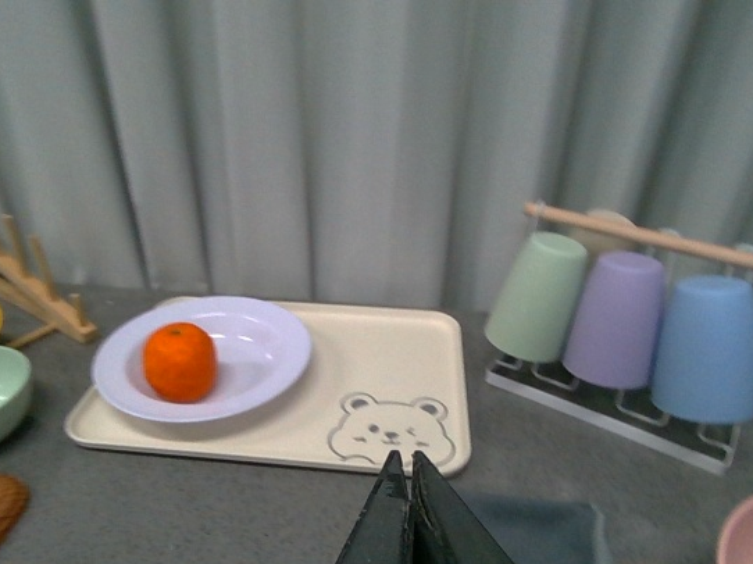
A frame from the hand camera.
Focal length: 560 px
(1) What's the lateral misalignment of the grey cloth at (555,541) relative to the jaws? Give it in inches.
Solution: right 5.8 in
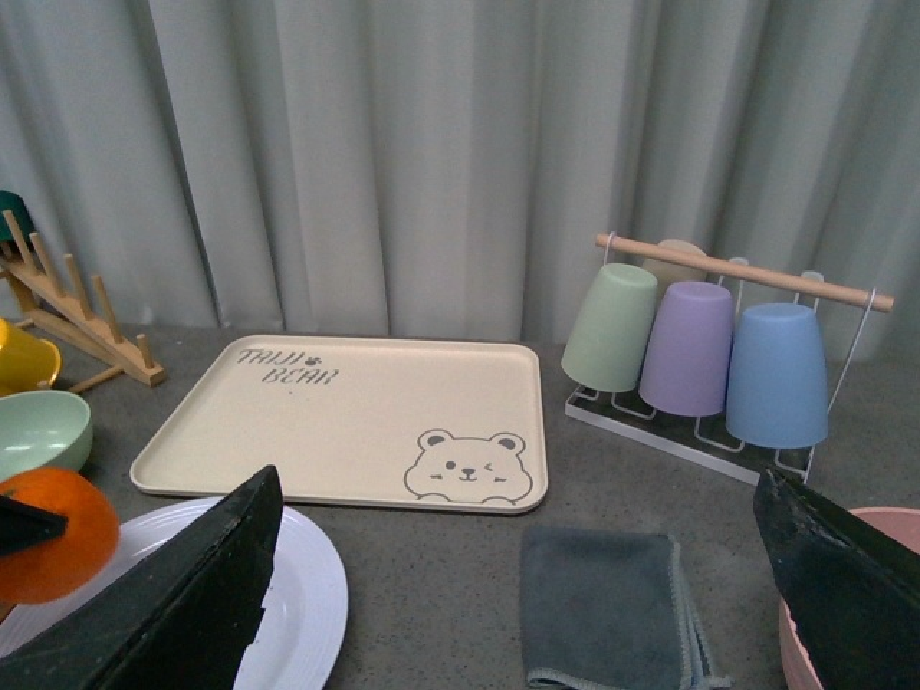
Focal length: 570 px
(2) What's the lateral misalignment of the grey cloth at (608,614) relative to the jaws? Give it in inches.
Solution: right 3.7 in
